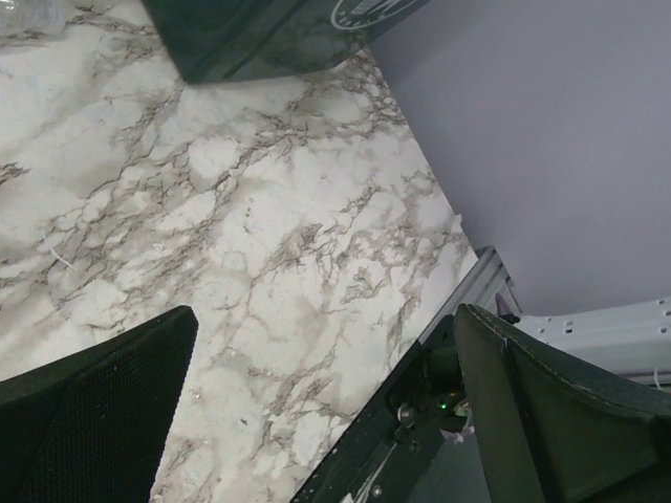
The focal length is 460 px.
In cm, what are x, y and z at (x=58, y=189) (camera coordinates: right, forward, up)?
(-22.9, 37.9, 5.2)

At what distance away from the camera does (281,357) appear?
0.480 metres

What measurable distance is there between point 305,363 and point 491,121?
496 millimetres

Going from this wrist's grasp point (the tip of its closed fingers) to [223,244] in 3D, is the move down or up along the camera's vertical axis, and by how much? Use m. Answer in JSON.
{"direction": "up", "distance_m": 0.027}

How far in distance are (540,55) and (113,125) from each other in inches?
22.65

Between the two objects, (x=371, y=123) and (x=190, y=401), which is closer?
(x=190, y=401)

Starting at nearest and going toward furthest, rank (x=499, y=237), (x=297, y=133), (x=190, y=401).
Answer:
1. (x=190, y=401)
2. (x=297, y=133)
3. (x=499, y=237)

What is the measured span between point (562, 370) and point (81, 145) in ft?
1.401

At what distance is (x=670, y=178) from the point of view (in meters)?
0.623

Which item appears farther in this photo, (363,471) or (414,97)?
(414,97)

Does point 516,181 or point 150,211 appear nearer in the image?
point 150,211

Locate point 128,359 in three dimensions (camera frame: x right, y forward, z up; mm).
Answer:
(-47, 104, -25)

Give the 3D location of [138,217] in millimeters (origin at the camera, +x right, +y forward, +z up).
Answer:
(-179, 418, 31)

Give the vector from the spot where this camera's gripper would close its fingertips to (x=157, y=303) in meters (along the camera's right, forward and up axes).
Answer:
(-0.155, 0.260, -0.026)

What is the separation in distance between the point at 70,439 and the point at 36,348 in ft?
1.028

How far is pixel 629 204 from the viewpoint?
0.669 m

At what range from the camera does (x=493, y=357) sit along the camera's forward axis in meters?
0.112

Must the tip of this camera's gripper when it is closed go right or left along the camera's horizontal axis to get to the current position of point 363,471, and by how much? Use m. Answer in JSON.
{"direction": "right", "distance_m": 0.035}

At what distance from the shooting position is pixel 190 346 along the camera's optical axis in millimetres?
148

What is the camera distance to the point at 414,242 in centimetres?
69.3

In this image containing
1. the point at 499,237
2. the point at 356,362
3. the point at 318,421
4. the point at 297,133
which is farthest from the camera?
the point at 499,237

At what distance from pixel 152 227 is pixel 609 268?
69.3 cm

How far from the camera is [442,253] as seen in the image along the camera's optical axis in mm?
735

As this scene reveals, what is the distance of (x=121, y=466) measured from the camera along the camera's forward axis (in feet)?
0.329

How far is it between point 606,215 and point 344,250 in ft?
1.408

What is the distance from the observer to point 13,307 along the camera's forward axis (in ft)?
1.106

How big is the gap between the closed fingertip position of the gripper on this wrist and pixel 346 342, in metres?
0.408
